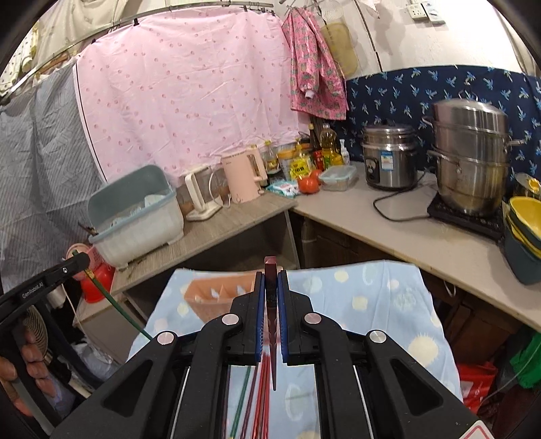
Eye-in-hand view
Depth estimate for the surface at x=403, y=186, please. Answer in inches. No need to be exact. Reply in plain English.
Looks like 28 in.
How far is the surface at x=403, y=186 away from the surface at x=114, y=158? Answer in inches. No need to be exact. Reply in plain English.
50 in
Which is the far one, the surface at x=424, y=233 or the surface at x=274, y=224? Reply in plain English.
The surface at x=274, y=224 is farther.
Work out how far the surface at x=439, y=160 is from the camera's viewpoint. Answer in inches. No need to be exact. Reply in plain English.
Maybe 18 in.
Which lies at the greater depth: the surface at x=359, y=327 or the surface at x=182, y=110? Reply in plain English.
It would be the surface at x=182, y=110.
